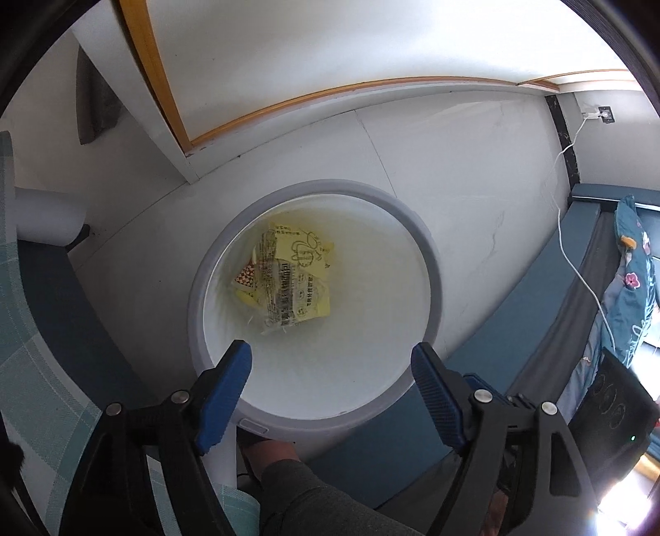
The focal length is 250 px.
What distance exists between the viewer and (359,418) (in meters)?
0.186

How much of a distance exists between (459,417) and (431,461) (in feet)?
1.194

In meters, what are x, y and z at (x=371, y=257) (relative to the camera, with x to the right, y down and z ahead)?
(0.042, -0.024, 0.253)

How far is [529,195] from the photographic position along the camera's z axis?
0.588 m

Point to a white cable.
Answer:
(573,268)

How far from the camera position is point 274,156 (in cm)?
32.9

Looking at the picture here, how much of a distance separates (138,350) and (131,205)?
0.720ft

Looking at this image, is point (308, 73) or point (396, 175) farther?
point (396, 175)

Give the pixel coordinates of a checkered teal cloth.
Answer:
(33, 371)

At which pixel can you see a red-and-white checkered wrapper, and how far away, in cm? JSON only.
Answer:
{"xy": [244, 273], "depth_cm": 29.8}

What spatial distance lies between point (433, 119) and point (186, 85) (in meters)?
0.477

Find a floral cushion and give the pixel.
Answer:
[631,280]

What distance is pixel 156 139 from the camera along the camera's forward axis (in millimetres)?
140

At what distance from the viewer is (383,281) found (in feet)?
0.816

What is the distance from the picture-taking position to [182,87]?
10.2 centimetres

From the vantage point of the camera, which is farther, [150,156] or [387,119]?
[387,119]

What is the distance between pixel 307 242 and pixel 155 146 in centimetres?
27.2

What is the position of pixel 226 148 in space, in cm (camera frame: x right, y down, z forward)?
(-11.9, -15.4, 25.0)

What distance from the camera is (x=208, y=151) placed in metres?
0.225

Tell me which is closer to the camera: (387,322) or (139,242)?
(387,322)

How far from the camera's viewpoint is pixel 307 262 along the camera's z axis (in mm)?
304
